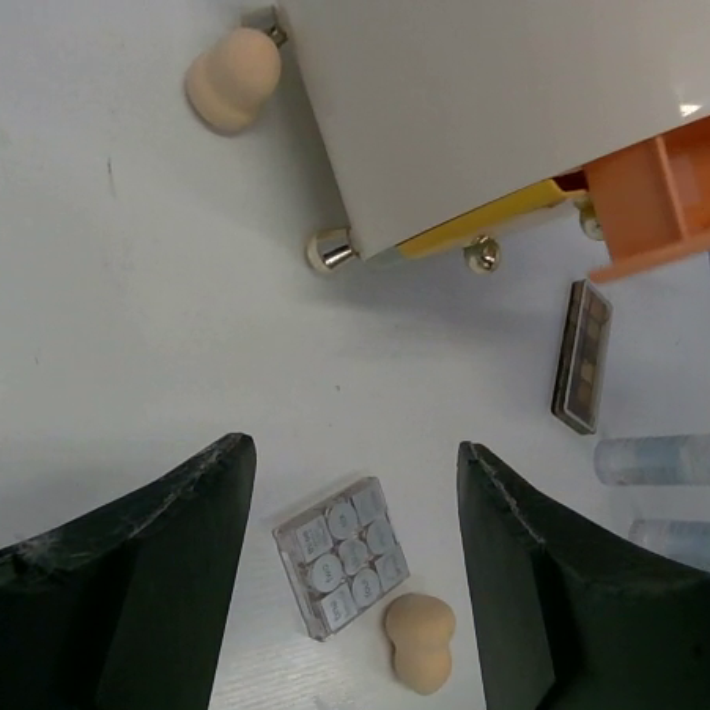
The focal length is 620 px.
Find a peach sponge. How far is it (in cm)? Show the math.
Position in the image: (419, 641)
Edge pixels: (412, 691), (422, 593)
Apparent size = sqrt((422 - 412)^2 + (691 - 593)^2) = 99 px
Actual size ≈ 5.3 cm
Distance from the camera = focal length * actual size / apparent size = 620 * 5.3 / 99 = 33.2 cm
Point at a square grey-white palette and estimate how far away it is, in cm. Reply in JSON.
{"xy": [345, 556], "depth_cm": 33.9}
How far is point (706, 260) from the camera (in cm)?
76.1
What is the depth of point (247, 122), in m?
0.322
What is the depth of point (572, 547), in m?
0.082
